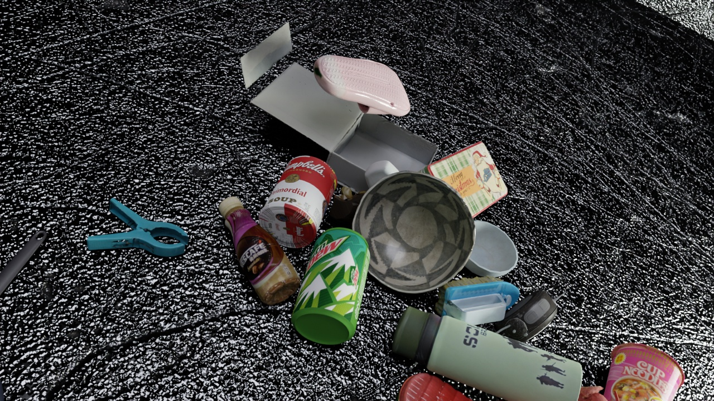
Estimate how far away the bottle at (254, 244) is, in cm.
70.9
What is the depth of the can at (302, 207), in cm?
76.9
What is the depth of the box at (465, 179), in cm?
89.3
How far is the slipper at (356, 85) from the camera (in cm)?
87.1
